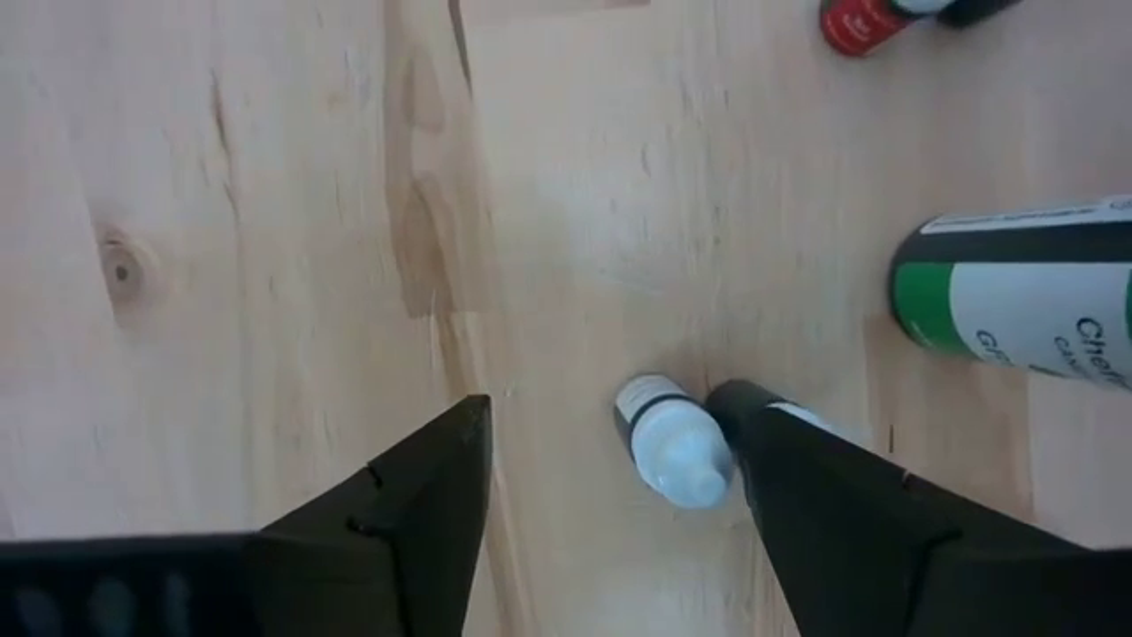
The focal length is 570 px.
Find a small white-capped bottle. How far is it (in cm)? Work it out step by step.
Pixel: (669, 432)
Endpoints: (640, 476), (704, 412)
Span in the image = √((704 − 640)² + (476 − 412)²) = 91 px
True span ≈ 1.7 cm
Distance from the camera = focal length × true span ÷ span in the image = 570 × 1.7 ÷ 91 = 10.6 cm
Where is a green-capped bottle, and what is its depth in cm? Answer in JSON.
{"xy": [1009, 282], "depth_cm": 10.6}
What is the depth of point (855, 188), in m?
0.139
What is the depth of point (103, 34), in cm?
12.2
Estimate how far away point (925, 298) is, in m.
0.129
